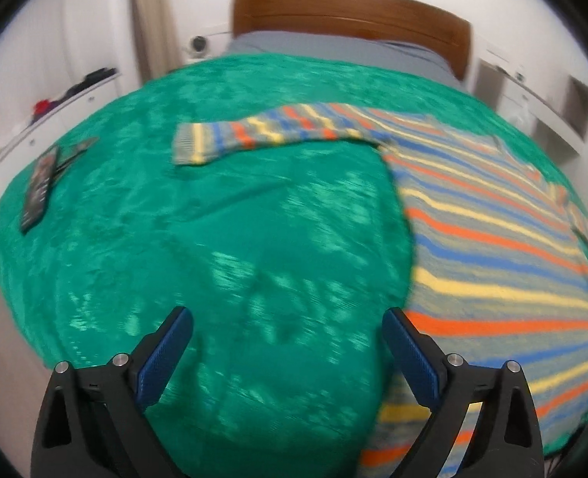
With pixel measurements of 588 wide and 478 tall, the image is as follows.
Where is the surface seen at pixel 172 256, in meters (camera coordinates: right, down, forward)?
(-0.081, 0.011, 0.145)

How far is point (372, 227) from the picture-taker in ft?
0.537

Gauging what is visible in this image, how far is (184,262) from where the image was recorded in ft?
0.467

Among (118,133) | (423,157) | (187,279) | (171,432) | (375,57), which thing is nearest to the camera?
(171,432)

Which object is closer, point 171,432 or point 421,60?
point 171,432

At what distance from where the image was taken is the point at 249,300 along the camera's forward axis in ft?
0.429

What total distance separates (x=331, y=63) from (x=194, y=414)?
1042 mm

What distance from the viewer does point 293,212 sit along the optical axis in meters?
0.170

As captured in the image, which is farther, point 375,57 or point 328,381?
point 375,57

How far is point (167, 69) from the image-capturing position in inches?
60.29

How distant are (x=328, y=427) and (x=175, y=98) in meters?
0.534

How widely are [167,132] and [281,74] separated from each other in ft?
1.296

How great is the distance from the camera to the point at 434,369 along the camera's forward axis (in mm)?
61

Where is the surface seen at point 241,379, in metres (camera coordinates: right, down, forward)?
(-0.027, 0.074, 0.109)

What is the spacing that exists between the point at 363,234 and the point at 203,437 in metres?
0.160

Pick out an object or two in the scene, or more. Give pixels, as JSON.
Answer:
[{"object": "striped sweater", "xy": [502, 256]}, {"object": "remote", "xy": [38, 190]}]

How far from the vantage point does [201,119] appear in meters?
0.297

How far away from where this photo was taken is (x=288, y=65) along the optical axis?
0.657 metres
